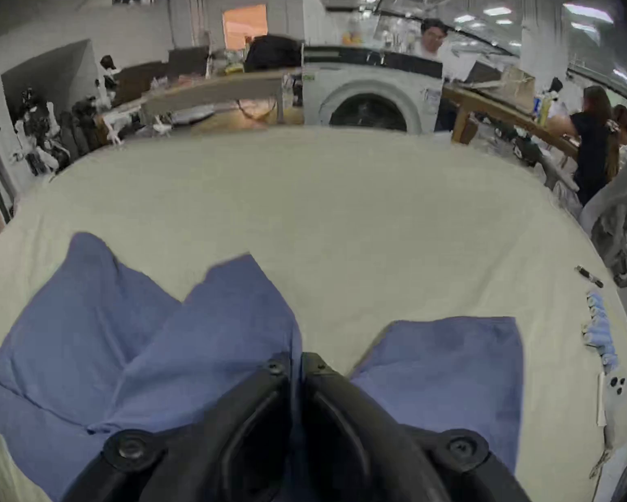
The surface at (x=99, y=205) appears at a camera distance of 34.4cm.
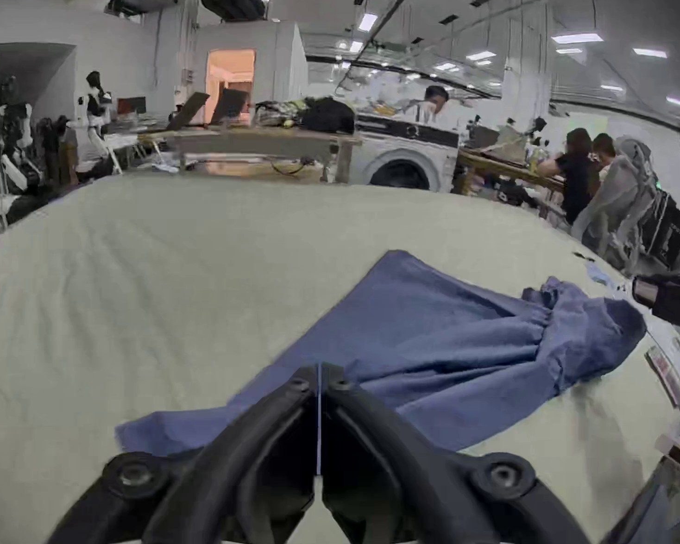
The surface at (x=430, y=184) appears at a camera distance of 132.5cm.
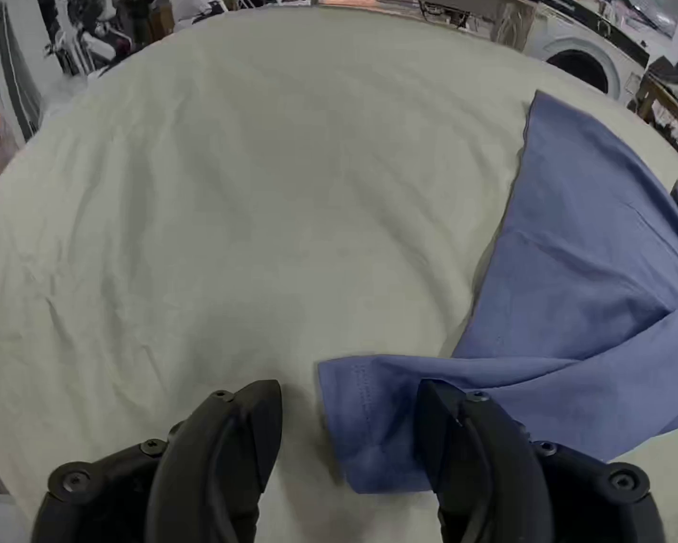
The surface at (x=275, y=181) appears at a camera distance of 16.2cm.
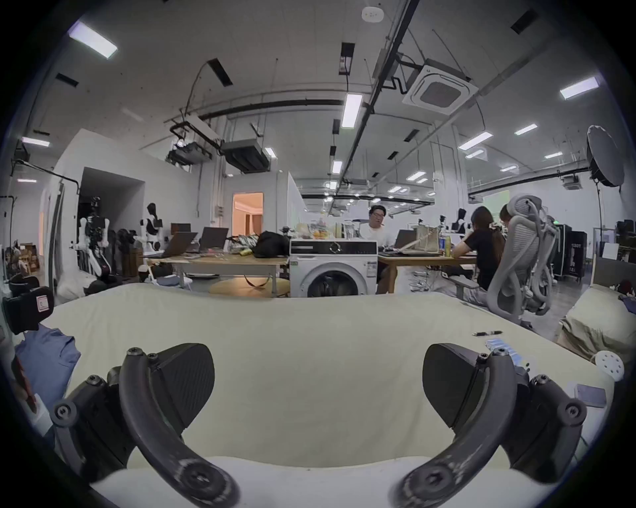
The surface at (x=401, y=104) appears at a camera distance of 415.5cm.
